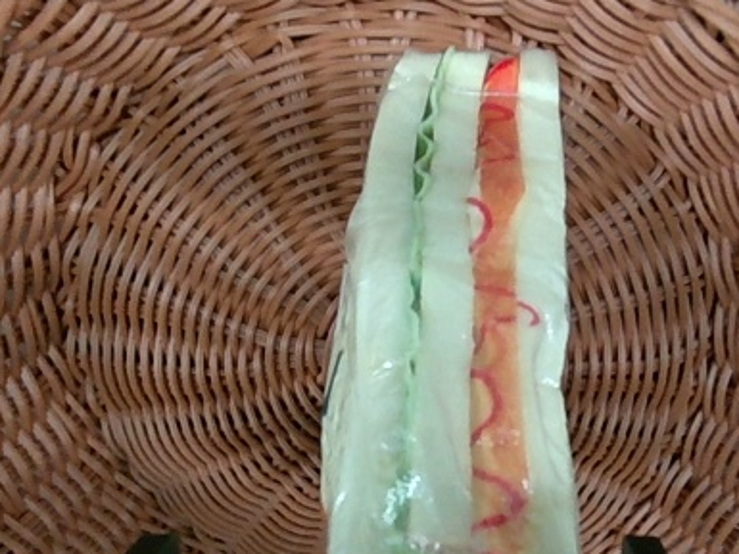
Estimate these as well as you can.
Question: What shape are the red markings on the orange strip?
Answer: Curvy squiggles

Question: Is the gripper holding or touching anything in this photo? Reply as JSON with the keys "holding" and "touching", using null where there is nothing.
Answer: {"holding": null, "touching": null}

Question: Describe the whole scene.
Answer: A toy-like sandwich wrapped in clear plastic stands on edge against a brown woven wicker surface. Its pale slices have a wavy green layer and an orange layer with red squiggles between them. Small dark tips, probably the gripper's, peek in at the bottom edge.

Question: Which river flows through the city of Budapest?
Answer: The Danube flows through Budapest.

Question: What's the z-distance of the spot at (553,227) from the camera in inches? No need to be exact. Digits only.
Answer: 7

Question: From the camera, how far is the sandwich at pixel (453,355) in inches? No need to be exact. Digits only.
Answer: 6

